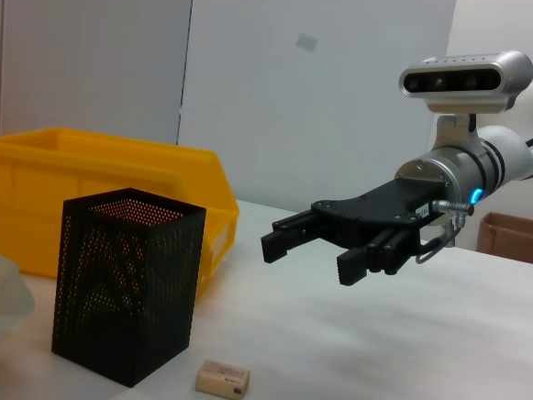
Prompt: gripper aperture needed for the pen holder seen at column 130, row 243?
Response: 97 mm

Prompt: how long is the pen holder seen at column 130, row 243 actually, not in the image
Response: 139 mm

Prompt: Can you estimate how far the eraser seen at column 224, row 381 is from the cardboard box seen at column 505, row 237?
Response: 2550 mm

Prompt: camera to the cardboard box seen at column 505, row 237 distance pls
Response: 2585 mm

